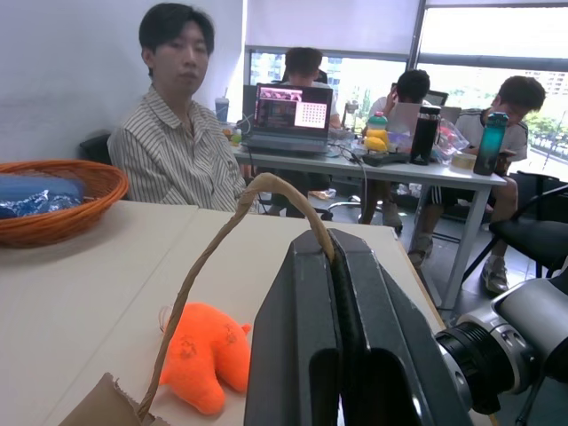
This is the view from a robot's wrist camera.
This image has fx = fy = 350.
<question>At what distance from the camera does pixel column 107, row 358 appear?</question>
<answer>That's 38 cm.</answer>
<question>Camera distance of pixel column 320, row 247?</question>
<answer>The depth is 8 cm.</answer>
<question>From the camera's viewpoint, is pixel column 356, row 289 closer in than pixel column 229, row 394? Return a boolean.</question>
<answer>true</answer>
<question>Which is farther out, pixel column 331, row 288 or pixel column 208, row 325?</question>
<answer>Pixel column 208, row 325, by depth.</answer>
